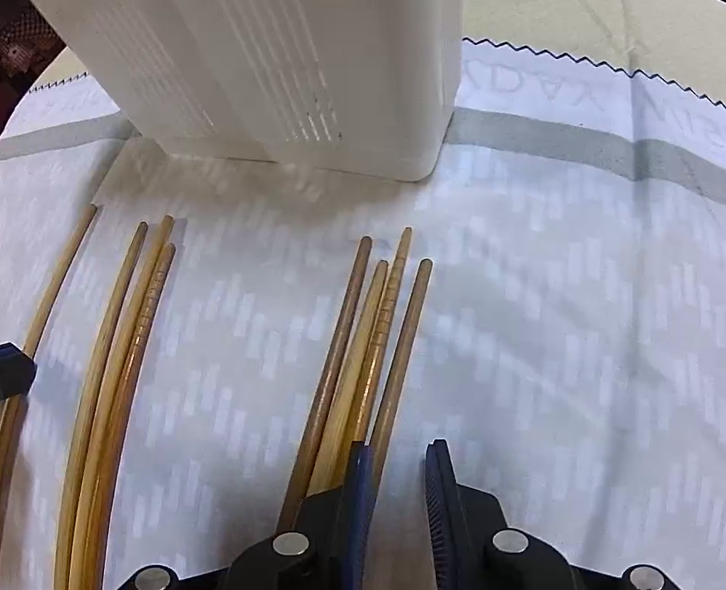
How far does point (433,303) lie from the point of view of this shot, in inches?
5.7 inches.
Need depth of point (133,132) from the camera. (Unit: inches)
8.3 inches.
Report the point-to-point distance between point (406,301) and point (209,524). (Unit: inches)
3.9 inches.
